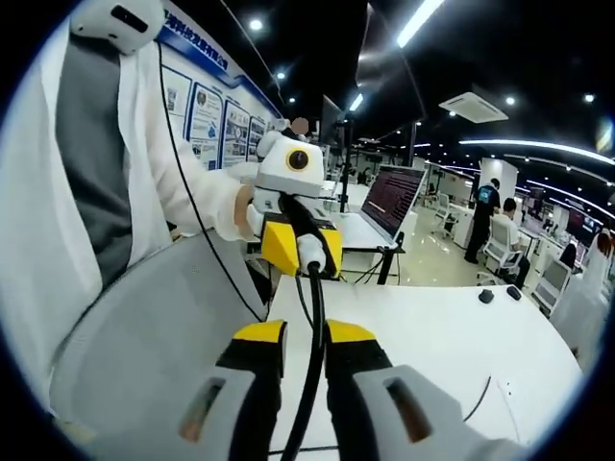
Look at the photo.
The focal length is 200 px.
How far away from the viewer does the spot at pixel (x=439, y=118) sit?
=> Approximately 328.4 cm
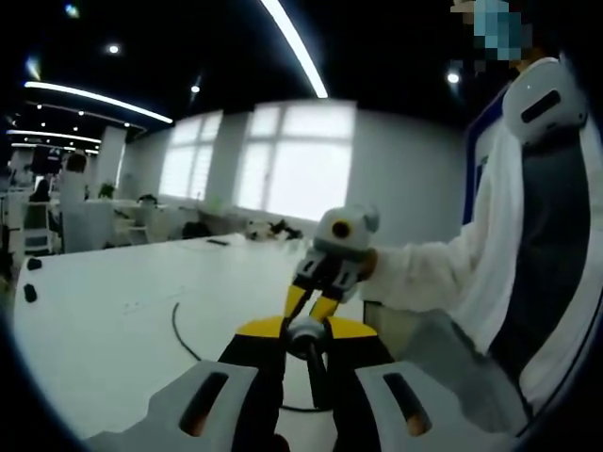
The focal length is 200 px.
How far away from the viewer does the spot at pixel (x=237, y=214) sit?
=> Approximately 264.8 cm
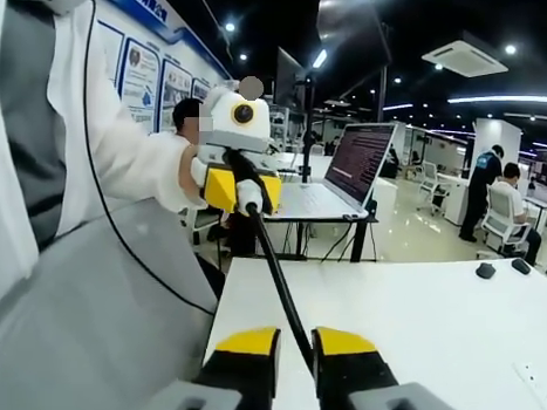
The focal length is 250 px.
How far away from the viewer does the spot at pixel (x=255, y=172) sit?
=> Approximately 22.6 cm
